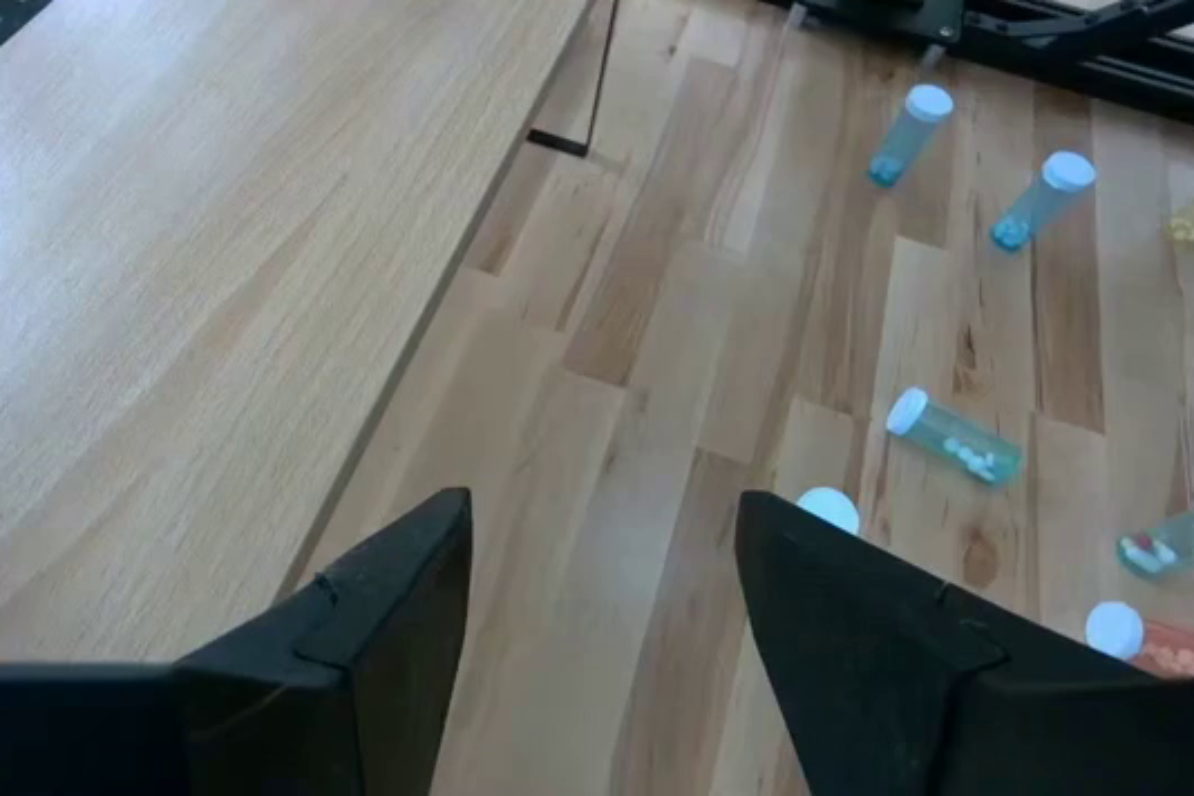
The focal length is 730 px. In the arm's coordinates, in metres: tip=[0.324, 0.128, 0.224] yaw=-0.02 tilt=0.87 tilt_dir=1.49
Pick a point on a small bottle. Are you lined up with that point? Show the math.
Small bottle: at (922, 423)
Spot straight below the gripper: (538, 714)
Offset right in the picture ~ 0.199 m
Offset up in the picture ~ 0.140 m
Picture right, in the arm's axes = (cos(yaw), sin(yaw)) = (cos(-0.02), sin(-0.02)) = (1.000, -0.020)
Picture up, in the arm's axes = (-sin(yaw), cos(yaw)) = (0.020, 1.000)
Move = offset right * picture right + offset up * picture up = 0.199 * (1.000, -0.020) + 0.140 * (0.020, 1.000) = (0.202, 0.136) m
Goal = tip + move = (0.324, 0.128) + (0.202, 0.136) = (0.526, 0.264) m
Distance to move = sqrt(0.202**2 + 0.136**2) = 0.244 m
Lined up (within 0.02 m)? 0.244 >= 0.02, so no
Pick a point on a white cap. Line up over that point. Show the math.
White cap: at (1116, 624)
Spot straight below the gripper: (538, 714)
Offset right in the picture ~ 0.272 m
Offset up in the picture ~ 0.038 m
Picture right, in the arm's axes = (cos(yaw), sin(yaw)) = (cos(-0.02), sin(-0.02)) = (1.000, -0.020)
Picture up, in the arm's axes = (-sin(yaw), cos(yaw)) = (0.020, 1.000)
Move = offset right * picture right + offset up * picture up = 0.272 * (1.000, -0.020) + 0.038 * (0.020, 1.000) = (0.273, 0.033) m
Goal = tip + move = (0.324, 0.128) + (0.273, 0.033) = (0.597, 0.161) m
Distance to move = sqrt(0.273**2 + 0.033**2) = 0.275 m
Already lined up (within 0.02 m)? 0.275 >= 0.02, so no
